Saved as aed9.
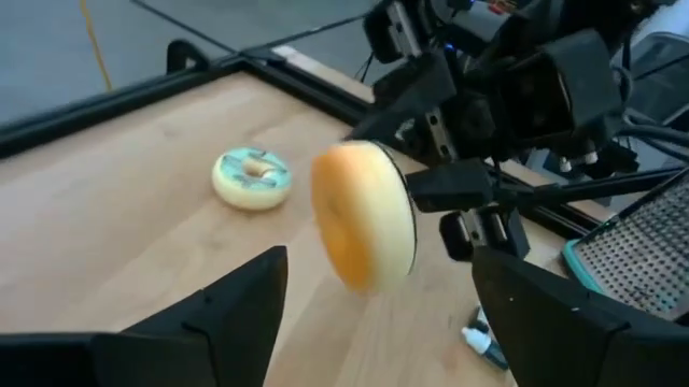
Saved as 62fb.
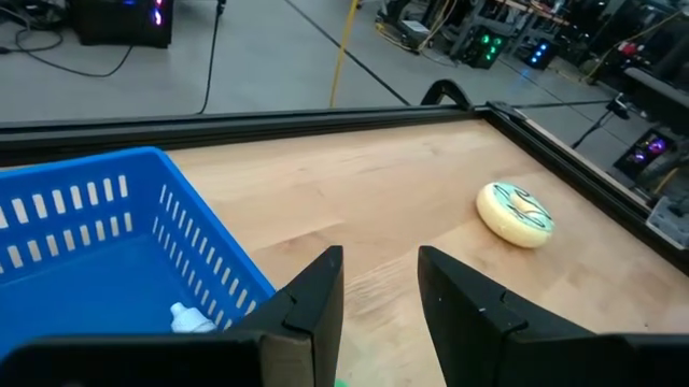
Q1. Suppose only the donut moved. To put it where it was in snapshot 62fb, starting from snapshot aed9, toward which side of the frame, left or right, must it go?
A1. right

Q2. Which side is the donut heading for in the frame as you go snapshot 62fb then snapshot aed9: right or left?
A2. left

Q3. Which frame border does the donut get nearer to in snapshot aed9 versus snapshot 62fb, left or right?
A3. left

